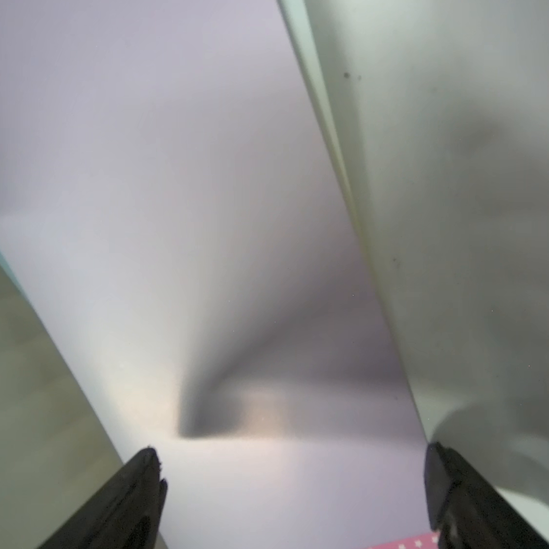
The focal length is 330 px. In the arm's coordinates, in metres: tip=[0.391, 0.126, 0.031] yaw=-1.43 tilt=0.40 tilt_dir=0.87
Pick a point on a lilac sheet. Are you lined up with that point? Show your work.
Lilac sheet: pixel (143, 174)
Going straight down, the gripper lands at: (300, 445)
Offset right in the image ≈ -0.038 m
Offset up in the image ≈ 0.075 m
Image right, in the arm's axes = (cos(yaw), sin(yaw)) = (cos(-1.43), sin(-1.43)) = (0.140, -0.990)
Image up, in the arm's axes = (-sin(yaw), cos(yaw)) = (0.990, 0.140)
Move = offset right * image right + offset up * image up = -0.038 * (0.140, -0.990) + 0.075 * (0.990, 0.140) = (0.069, 0.048) m
Goal = tip + move = (0.391, 0.126) + (0.069, 0.048) = (0.460, 0.174) m
Length of the move = sqrt(0.069^2 + 0.048^2) = 0.084 m
Lined up (within 0.02 m)? 0.084 >= 0.02, so no
